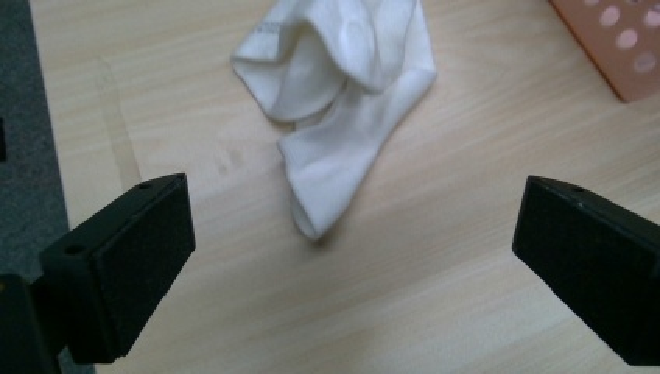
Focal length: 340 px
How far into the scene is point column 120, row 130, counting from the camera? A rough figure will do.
~18 centimeters

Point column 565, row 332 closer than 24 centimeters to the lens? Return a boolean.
true

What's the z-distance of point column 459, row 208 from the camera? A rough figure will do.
~18 centimeters

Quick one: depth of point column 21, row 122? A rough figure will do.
~87 centimeters

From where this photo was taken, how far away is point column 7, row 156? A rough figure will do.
~85 centimeters

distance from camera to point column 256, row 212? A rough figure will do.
~17 centimeters

